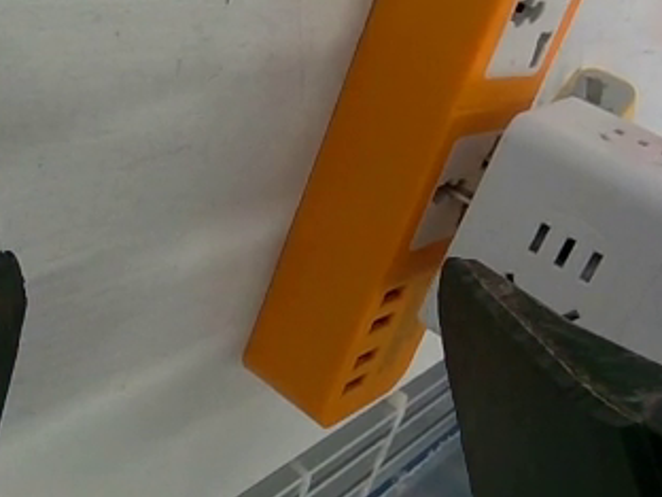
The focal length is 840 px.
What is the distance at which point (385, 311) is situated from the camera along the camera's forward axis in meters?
0.23

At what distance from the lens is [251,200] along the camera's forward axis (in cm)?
20.8

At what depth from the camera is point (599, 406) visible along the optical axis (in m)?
0.09

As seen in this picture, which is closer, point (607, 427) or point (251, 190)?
point (607, 427)

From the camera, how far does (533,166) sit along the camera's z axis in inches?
7.51

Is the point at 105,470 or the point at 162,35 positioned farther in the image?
the point at 105,470

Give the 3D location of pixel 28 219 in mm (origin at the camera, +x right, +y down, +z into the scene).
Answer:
(-56, -5, 151)

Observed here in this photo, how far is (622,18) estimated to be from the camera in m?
0.36

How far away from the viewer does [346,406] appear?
0.819 ft

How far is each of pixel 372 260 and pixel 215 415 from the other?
7.7cm

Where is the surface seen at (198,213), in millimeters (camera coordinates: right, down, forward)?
(-31, -8, 193)

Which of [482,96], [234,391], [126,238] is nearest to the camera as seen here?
[126,238]

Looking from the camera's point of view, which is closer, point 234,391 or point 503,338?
point 503,338

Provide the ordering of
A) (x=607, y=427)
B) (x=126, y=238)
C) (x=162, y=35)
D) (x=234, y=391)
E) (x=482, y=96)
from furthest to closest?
(x=234, y=391) → (x=482, y=96) → (x=126, y=238) → (x=162, y=35) → (x=607, y=427)

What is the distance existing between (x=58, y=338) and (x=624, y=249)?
4.86 inches

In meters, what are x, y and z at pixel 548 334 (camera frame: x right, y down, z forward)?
(0.027, 0.010, 0.107)

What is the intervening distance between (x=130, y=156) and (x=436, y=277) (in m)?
0.11

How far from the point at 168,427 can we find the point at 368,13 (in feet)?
0.42

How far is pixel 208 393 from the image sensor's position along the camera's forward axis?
0.25 meters

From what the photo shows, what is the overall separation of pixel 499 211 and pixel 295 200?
0.06m

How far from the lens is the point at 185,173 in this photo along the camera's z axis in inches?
7.14

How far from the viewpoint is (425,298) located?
0.800ft

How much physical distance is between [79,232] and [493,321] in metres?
0.09
